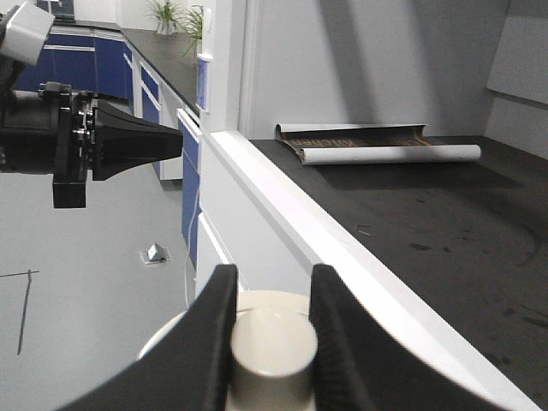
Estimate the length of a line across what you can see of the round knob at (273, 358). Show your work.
Real span: about 1.9 cm
Endpoints: (235, 358), (312, 358)
Span in pixels = 312 - 235 = 77 px
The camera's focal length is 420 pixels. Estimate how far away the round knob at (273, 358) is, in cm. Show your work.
Distance = focal length * real span / span in pixels = 420 * 1.9 / 77 = 10.4 cm
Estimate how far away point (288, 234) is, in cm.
57.4
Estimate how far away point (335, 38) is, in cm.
94.4
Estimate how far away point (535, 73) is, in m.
1.05
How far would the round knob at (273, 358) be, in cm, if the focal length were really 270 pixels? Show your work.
Distance = focal length * real span / span in pixels = 270 * 1.9 / 77 = 6.7 cm
